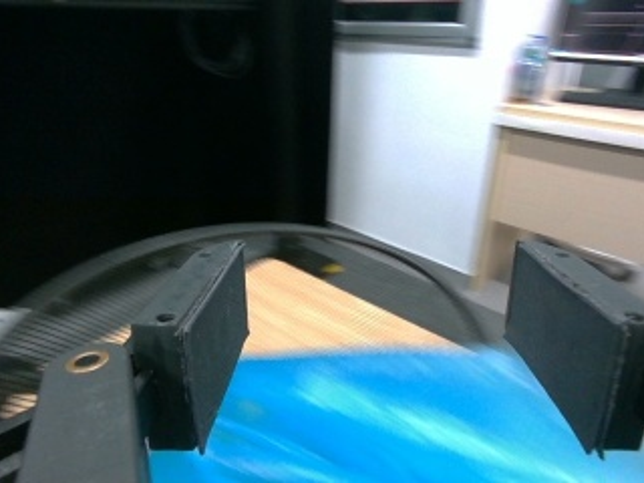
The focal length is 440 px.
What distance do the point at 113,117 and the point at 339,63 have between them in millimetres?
889

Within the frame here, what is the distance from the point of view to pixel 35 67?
119.2 cm

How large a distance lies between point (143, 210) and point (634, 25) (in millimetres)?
1793

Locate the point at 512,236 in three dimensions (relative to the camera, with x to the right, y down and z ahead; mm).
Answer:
(814, -22, 1834)

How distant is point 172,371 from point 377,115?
177.0 cm

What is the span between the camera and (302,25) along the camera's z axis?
1.516m

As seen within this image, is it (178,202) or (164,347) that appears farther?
(178,202)

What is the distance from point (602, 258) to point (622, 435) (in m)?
2.038

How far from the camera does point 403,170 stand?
5.756 ft

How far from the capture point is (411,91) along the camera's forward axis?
5.250ft

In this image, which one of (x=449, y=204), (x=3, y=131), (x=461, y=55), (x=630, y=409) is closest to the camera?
(x=630, y=409)

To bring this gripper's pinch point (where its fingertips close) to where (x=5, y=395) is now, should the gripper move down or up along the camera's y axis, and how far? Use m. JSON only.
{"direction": "down", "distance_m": 0.121}

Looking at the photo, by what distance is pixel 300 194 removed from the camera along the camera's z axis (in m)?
1.816

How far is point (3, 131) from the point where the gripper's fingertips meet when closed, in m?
1.425

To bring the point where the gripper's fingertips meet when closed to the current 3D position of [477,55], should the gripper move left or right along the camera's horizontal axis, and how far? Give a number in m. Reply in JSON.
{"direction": "right", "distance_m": 0.493}

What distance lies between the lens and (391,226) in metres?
1.910

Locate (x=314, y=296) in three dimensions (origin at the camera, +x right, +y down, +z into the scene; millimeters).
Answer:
(-10, 88, 696)

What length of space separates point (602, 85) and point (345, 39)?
3.701 ft

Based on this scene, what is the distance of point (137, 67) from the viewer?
138.3 cm

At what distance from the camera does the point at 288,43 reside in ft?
5.047

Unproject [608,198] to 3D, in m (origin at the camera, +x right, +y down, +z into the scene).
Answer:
(0.876, -0.132, 1.291)

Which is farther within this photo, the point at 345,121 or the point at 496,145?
the point at 345,121

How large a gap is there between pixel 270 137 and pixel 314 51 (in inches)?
14.42

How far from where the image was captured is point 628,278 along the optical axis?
176.1cm

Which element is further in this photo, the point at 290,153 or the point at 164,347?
the point at 290,153

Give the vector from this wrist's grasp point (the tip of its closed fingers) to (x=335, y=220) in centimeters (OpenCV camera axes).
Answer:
(5.2, -11.0, 203.0)

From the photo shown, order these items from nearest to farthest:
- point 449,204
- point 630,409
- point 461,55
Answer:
point 630,409 < point 461,55 < point 449,204
